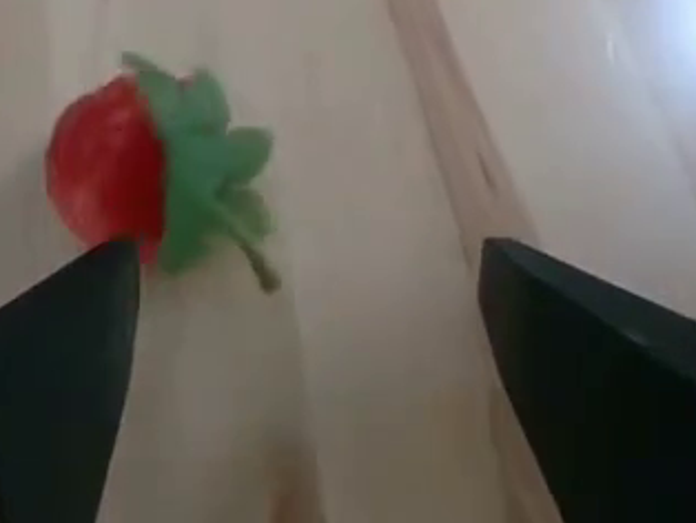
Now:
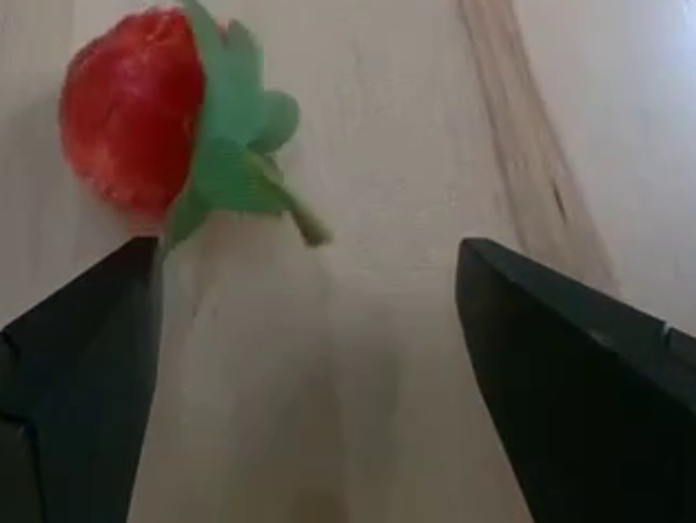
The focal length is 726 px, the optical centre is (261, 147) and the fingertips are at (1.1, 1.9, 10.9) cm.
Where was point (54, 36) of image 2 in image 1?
[35, 65]
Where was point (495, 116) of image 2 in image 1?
[427, 106]
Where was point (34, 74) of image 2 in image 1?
[19, 100]
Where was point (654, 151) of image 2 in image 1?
[569, 129]
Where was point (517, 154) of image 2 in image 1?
[449, 137]
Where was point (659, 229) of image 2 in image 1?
[576, 195]
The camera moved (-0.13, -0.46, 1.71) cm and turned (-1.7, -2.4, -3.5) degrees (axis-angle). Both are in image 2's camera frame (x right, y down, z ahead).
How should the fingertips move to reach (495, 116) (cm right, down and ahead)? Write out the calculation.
Match in image 1: (427, 106)
Lens distortion: small
With the camera's turn undone = (427, 106) rotated by (1.7, 2.4, 3.5) degrees = (463, 95)
Parallax in x = 463 - 495 = -32 px
Pixels from centre = 463 - 261 = 202 px
Depth = (focal length * move right - pixels from centre * move ahead) / parallax = (726 * (-0.13) - 202 * 1.71) / (-32) = (-94.38 - 345.42) / (-32) = -439.8 / (-32) = 13.7 cm
Right of the camera = (x - centre x) * depth / focal length = (495 - 261) * 13.7 / 726 = 4.4 cm
Down from the camera = (y - centre y) * depth / focal length = (116 - 147) * 13.7 / 726 = -0.6 cm
From the fingertips = (right, down, depth) - fingertips = (4.4, -0.6, 13.7) - (1.1, 1.9, 10.9) = (3.3, -2.5, 2.8) cm
Is that point where the fingertips would close? no
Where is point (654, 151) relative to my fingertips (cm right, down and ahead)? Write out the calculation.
Match in image 1: (569, 129)
Lens distortion: small
With the camera's turn undone = (569, 129) rotated by (1.7, 2.4, 3.5) degrees = (607, 127)
Parallax in x = 607 - 654 = -47 px
Pixels from centre = 607 - 261 = 346 px
Depth = (focal length * move right - pixels from centre * move ahead) / parallax = (726 * (-0.13) - 346 * 1.71) / (-47) = (-94.38 - 591.66) / (-47) = -686.04 / (-47) = 14.6 cm
Right of the camera = (x - centre x) * depth / focal length = (654 - 261) * 14.6 / 726 = 7.9 cm
Down from the camera = (y - centre y) * depth / focal length = (151 - 147) * 14.6 / 726 = 0.1 cm
From the fingertips = (right, down, depth) - fingertips = (7.9, 0.1, 14.6) - (1.1, 1.9, 10.9) = (6.8, -1.8, 3.7) cm
Is that point where the fingertips would close? no
